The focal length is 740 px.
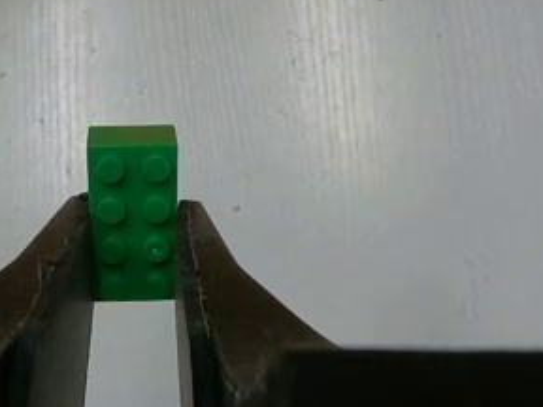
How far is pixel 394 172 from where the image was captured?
365 mm

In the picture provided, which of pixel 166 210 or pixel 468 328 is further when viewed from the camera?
pixel 468 328

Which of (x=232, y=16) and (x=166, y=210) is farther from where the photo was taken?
(x=232, y=16)

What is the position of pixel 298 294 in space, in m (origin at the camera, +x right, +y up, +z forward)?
(0.012, -0.043, 0.362)

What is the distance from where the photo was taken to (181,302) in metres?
0.092

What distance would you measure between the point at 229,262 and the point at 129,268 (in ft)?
0.060

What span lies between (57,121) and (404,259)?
184 millimetres

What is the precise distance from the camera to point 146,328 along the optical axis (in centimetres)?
8.4

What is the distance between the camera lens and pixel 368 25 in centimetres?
37.0

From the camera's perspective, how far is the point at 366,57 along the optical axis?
0.369 metres

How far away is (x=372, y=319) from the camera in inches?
14.19

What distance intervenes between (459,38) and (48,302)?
31.5 centimetres

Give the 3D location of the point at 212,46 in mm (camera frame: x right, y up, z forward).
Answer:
(-30, 80, 371)

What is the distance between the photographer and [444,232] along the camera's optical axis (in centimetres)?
36.2

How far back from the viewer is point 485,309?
36.0cm

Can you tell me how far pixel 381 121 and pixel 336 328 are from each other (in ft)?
0.330

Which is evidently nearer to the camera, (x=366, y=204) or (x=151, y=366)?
(x=151, y=366)

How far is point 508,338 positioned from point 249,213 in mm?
128

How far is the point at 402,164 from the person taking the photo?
1.196 feet

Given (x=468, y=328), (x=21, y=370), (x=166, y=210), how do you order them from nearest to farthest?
(x=21, y=370) → (x=166, y=210) → (x=468, y=328)

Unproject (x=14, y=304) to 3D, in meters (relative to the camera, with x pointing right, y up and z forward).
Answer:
(-0.032, -0.012, 0.089)

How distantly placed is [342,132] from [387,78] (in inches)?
1.37

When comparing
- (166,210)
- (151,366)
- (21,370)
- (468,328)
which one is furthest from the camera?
(468,328)
